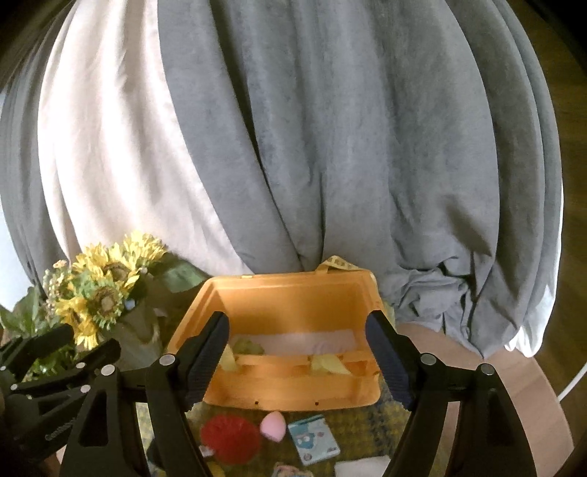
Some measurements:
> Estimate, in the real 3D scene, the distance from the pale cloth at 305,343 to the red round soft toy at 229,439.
23.6 centimeters
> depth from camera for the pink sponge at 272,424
23.9 centimeters
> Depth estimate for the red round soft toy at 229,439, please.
19.4 centimeters
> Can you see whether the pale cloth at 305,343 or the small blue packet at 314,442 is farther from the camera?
The pale cloth
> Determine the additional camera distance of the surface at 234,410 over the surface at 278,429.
5.1 centimeters
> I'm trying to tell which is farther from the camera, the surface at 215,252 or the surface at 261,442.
The surface at 215,252
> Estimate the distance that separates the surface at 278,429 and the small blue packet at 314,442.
5.2 centimeters
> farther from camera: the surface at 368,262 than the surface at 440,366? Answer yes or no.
Yes
